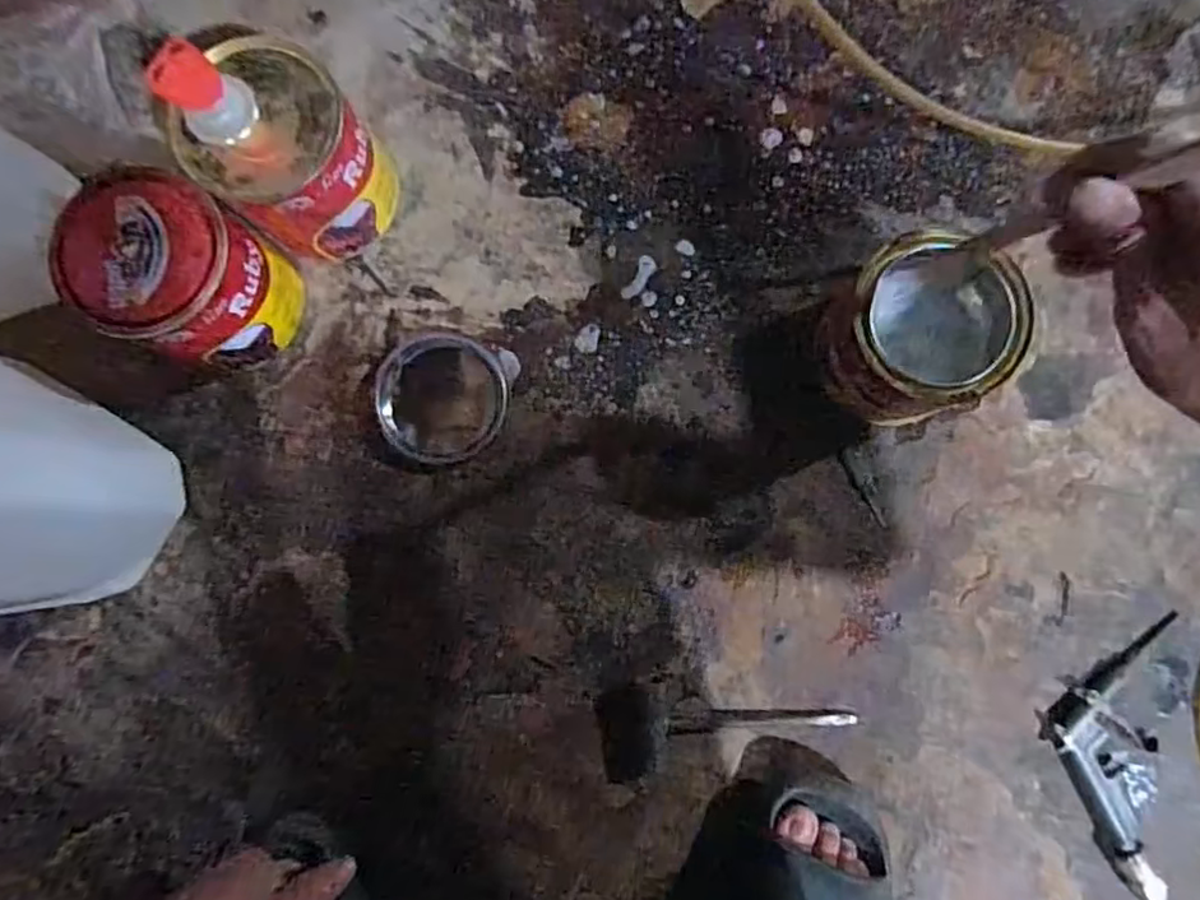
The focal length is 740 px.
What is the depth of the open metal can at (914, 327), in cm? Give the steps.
Endpoints: (818, 327), (1036, 327)
True size ≈ 15.4 cm
Apparent size = 1036 - 818 = 218 px
Distance = focal length · true size / apparent size = 740 · 15.4 / 218 = 52.3 cm
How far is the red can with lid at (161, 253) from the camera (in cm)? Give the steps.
Endpoints: (71, 198), (284, 350)
True size ≈ 18.7 cm
Apparent size = √((284 - 71)² + (350 - 198)²) = 262 px
Distance = focal length · true size / apparent size = 740 · 18.7 / 262 = 52.8 cm
